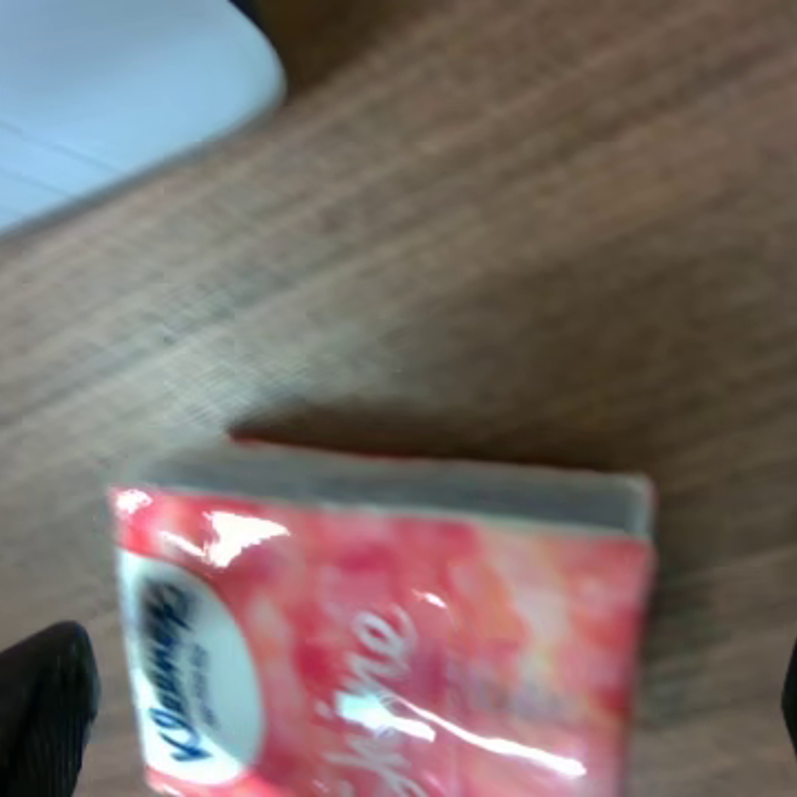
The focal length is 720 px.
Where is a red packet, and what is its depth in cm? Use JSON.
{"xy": [386, 605], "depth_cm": 8.9}
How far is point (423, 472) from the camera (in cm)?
10.6
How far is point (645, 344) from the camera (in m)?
0.108
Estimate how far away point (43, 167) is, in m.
0.106
